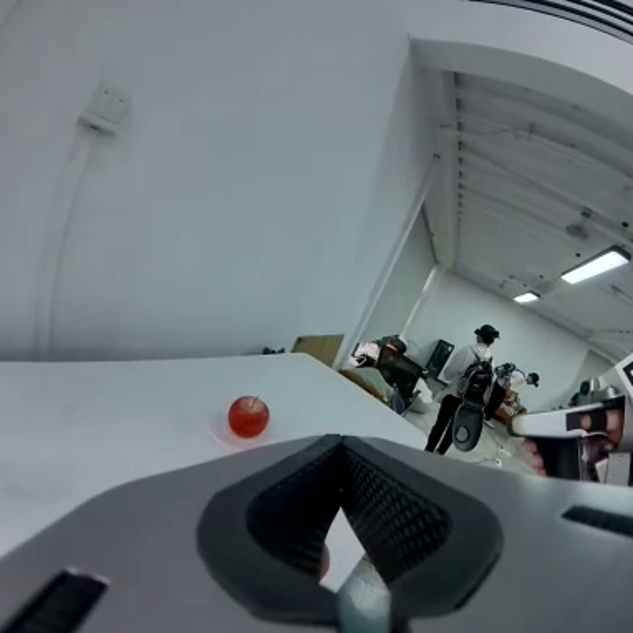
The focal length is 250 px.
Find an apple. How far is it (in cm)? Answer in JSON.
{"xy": [249, 415], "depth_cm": 42.9}
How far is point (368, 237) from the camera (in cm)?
148.0
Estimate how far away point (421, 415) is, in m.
3.706
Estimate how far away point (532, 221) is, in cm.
228.5
